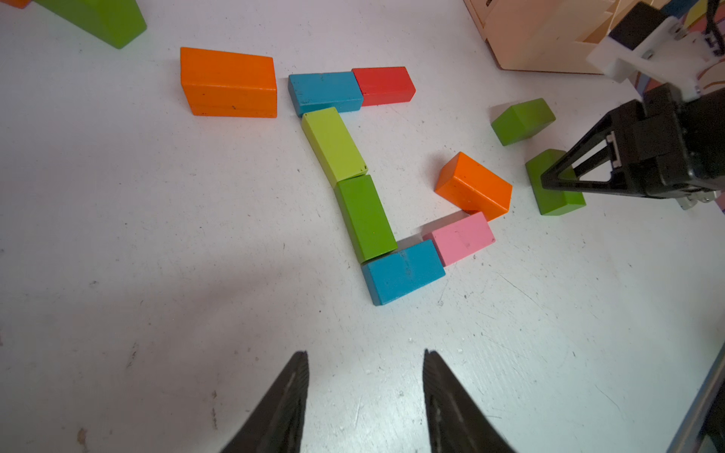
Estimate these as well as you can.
Input: the depth at the spot at pixel (326, 234)? Tell me briefly.
Output: The spot at pixel (326, 234) sits about 0.192 m away.
Input: Between the spot at pixel (274, 222) and the spot at pixel (418, 157), which is at greater depth? Tell me briefly.
Output: Probably the spot at pixel (418, 157).
Input: the depth at the spot at pixel (349, 290)? Tell me briefly.
Output: Maybe 0.184 m.
Input: Which one is deeper in the image, the spot at pixel (513, 271) or the spot at pixel (337, 319)? Tell me briefly.
Output: Probably the spot at pixel (513, 271).
Input: What's the 3D distance the spot at pixel (326, 234) to the spot at pixel (249, 144)? Tell me briefly.
Output: 0.089 m or so.
Input: How far off is the spot at pixel (249, 144) from whoever took this picture? Tell me briefly.
Output: Close to 0.196 m.
Input: Could you tell me how far apart the spot at pixel (274, 222) and the spot at pixel (337, 319) really are? Tell me briefly.
Output: About 0.078 m.
